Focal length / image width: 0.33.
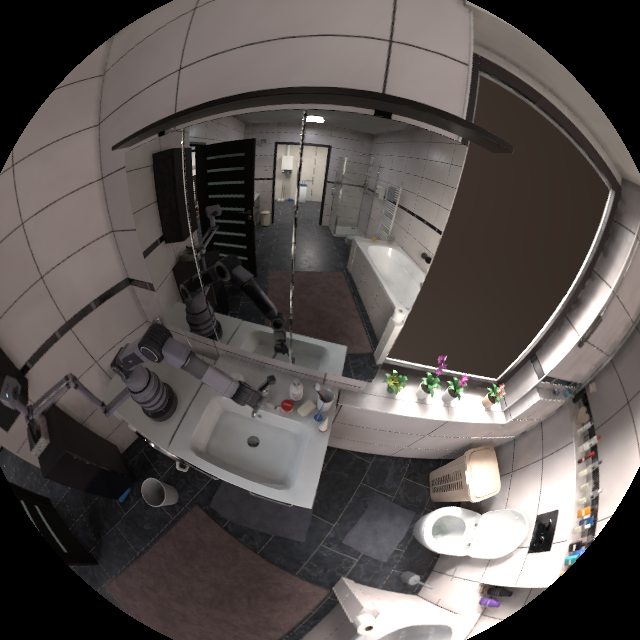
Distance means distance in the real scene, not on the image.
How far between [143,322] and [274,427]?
109.1cm

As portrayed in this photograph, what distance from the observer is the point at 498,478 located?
78.5 cm

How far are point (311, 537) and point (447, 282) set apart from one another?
132.79 inches

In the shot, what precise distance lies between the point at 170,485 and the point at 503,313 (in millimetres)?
4912

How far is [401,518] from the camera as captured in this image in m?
1.05

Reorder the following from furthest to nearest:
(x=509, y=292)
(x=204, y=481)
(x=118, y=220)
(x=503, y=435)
1. (x=509, y=292)
2. (x=204, y=481)
3. (x=503, y=435)
4. (x=118, y=220)

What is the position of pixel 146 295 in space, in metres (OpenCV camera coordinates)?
(-0.979, -0.138, 0.911)

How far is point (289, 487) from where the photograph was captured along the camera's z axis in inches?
25.15

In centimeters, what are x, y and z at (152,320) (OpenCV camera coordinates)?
(-107.5, 0.3, 106.6)

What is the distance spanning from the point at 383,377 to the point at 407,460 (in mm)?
1049

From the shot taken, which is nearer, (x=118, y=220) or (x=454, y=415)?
(x=118, y=220)

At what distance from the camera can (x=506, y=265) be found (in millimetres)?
2219

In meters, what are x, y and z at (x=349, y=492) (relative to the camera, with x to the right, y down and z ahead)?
(0.225, 1.318, 1.234)

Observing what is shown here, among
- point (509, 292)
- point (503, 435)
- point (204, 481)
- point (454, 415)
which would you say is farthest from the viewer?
point (509, 292)

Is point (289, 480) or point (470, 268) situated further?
point (470, 268)

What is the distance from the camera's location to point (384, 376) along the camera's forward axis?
1085mm

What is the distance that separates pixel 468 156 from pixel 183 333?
10.744ft

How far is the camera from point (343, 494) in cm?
122.0

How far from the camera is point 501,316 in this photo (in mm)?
2765

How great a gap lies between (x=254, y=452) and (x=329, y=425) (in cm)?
37.1

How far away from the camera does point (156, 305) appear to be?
94.3 centimetres

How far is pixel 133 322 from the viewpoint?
3.261 feet

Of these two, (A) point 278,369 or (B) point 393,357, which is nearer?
(A) point 278,369
